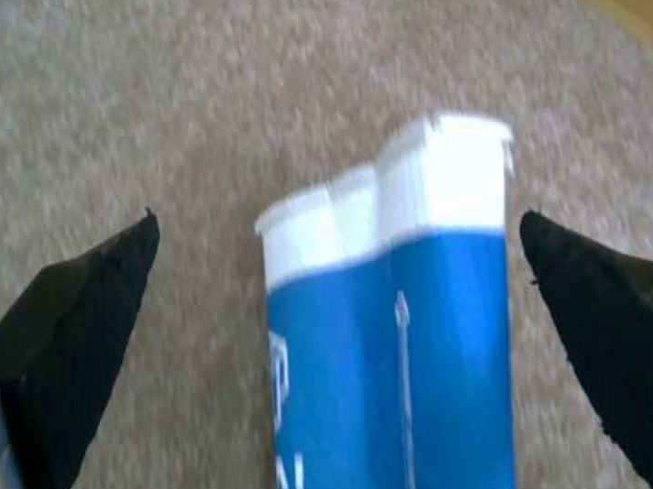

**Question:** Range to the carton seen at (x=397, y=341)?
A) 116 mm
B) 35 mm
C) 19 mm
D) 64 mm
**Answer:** A

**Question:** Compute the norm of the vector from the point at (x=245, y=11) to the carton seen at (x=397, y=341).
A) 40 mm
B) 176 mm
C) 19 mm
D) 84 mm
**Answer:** B

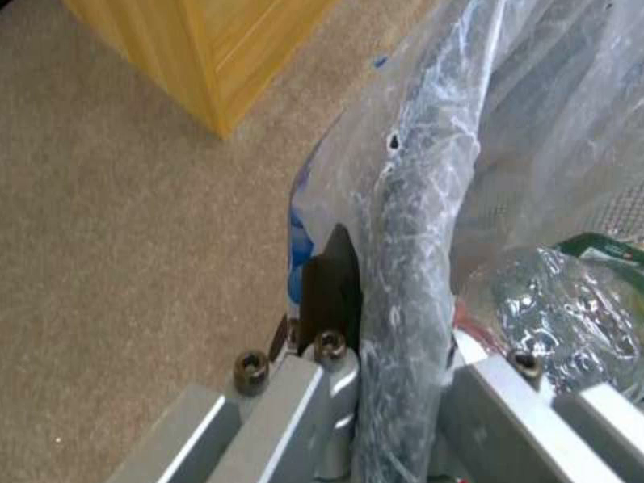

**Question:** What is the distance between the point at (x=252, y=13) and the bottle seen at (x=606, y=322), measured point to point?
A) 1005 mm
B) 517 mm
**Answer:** B

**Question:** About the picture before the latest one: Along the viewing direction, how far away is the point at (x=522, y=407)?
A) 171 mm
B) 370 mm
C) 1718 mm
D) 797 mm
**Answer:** A

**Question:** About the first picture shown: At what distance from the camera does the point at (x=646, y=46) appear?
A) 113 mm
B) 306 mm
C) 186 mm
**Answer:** B

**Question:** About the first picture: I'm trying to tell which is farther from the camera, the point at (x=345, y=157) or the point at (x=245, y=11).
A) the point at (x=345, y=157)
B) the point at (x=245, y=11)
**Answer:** B

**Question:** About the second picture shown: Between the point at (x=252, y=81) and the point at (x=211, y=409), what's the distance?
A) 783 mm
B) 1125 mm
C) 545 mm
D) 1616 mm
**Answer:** C

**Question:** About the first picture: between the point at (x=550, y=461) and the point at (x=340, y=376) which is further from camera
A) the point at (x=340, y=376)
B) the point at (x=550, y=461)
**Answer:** B

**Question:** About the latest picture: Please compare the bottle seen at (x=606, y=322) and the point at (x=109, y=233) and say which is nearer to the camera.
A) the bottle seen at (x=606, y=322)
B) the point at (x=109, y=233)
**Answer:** A

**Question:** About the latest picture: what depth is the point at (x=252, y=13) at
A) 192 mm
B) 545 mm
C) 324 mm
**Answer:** B

